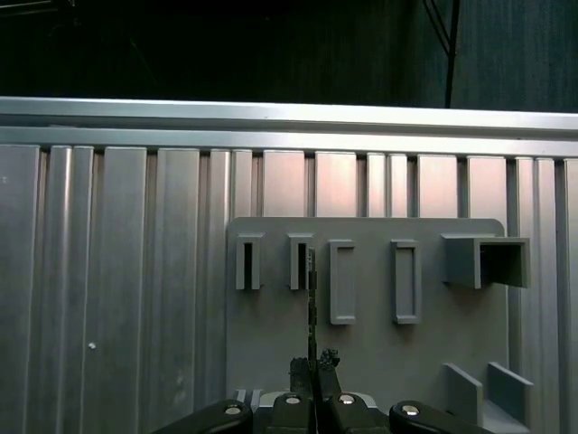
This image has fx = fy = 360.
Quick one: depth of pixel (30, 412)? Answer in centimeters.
25.5 cm
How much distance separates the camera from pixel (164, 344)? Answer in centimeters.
26.1 cm
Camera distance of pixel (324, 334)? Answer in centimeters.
25.9 cm
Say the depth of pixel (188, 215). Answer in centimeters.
26.6 cm
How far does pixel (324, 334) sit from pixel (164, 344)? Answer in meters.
0.117 m
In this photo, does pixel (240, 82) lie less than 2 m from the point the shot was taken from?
yes
